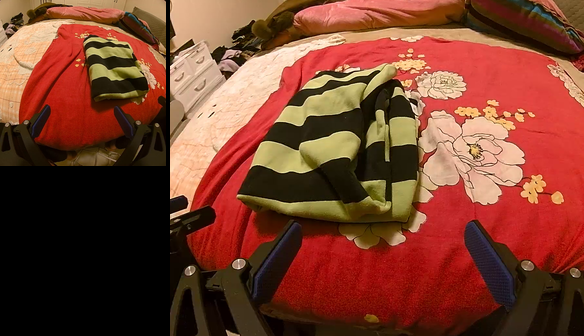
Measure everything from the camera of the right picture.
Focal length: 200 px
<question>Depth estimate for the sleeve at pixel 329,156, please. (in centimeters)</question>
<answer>18.2 cm</answer>
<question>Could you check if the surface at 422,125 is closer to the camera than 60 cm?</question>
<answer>yes</answer>
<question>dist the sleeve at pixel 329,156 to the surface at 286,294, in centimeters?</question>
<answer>15.7 cm</answer>
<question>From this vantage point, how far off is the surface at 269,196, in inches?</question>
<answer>7.7 in</answer>
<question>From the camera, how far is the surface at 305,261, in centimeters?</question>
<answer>18.8 cm</answer>
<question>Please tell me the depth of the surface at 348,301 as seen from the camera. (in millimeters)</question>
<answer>159 mm</answer>
